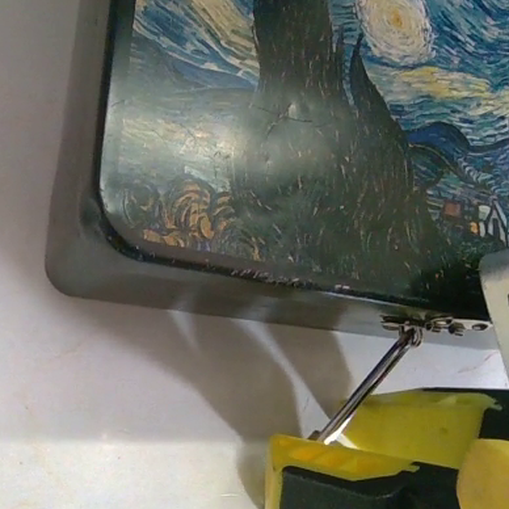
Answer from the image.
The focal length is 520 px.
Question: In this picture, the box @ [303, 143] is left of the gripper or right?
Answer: right

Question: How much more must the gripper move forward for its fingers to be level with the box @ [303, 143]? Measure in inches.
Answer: 2.8

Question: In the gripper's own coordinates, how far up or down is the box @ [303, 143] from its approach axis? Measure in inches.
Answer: up by 1.7

